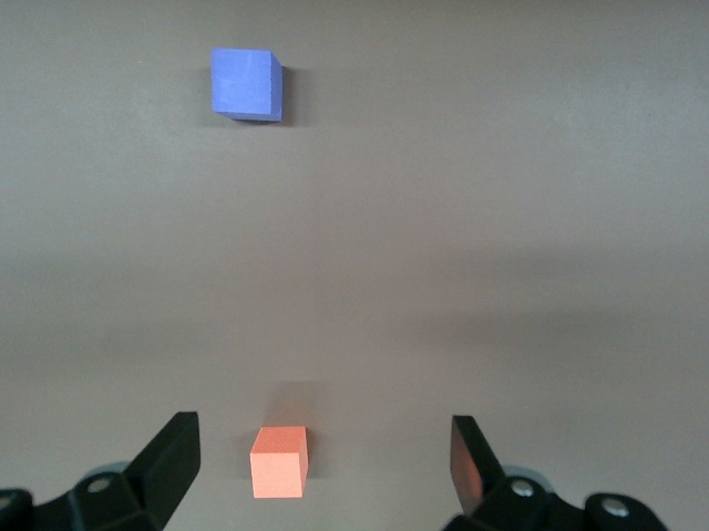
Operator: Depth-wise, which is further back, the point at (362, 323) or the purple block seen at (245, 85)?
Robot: point at (362, 323)
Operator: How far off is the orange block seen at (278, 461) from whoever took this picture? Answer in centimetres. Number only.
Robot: 51.8
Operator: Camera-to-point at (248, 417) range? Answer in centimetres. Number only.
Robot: 56.6
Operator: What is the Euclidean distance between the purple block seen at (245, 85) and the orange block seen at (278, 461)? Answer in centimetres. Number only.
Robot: 42.8
